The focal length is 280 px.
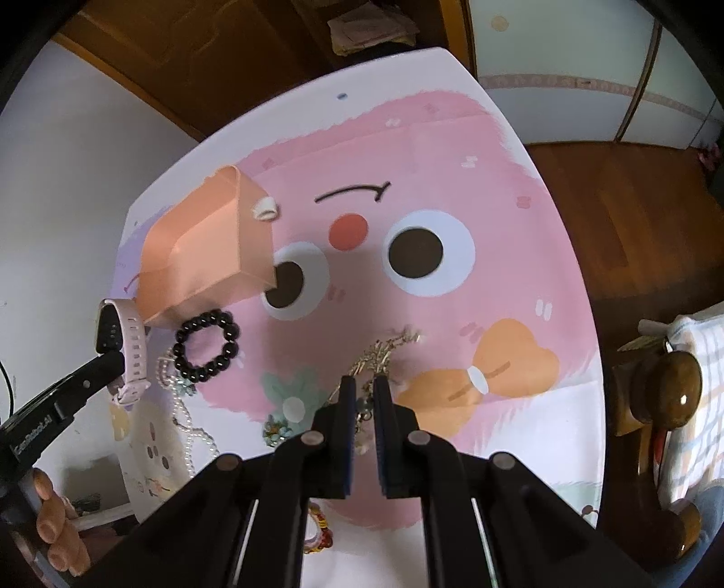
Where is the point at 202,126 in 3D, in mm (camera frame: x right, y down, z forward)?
(-890, -1025, 1086)

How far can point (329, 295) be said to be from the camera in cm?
21.3

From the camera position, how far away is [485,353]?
6.68 inches

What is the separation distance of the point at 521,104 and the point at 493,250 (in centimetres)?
89.1

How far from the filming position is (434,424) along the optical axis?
0.17 meters

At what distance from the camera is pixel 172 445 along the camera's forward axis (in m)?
0.25

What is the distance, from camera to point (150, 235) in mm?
261

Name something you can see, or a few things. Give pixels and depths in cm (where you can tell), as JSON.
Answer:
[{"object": "flower brooch", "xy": [278, 430], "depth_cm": 20.6}, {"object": "gold leaf hair comb", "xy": [385, 351], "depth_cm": 18.9}, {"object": "watch", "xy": [129, 344]}, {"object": "box", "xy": [204, 263], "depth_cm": 26.9}]

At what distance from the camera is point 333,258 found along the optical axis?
21.9cm

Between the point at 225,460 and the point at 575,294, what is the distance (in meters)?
0.22

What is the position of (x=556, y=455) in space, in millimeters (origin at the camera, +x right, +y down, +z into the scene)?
(134, 100, 137)

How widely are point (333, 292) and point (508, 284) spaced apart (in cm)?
13.1

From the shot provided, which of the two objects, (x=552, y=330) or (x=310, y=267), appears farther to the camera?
(x=310, y=267)

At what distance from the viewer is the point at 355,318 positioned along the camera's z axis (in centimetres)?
20.3

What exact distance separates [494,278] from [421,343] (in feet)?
0.23

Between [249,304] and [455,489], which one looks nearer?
[455,489]

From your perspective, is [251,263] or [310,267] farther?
[310,267]

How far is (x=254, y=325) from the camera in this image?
232 mm
